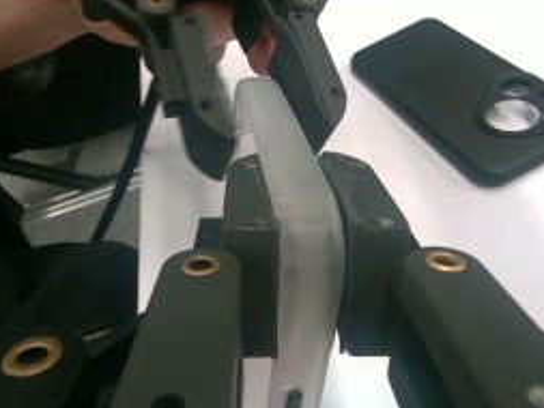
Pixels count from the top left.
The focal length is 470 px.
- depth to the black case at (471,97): 0.296 meters.
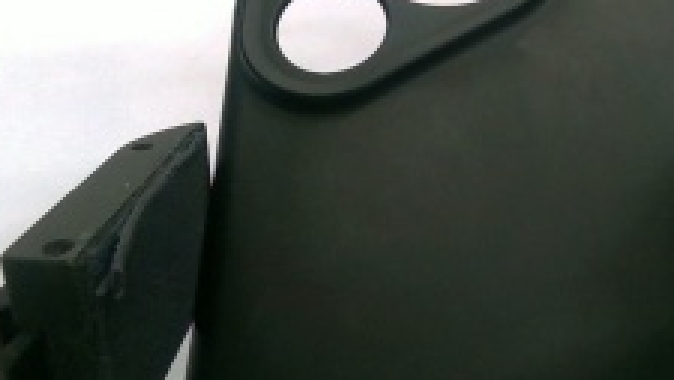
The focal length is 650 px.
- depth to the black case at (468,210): 0.084 meters.
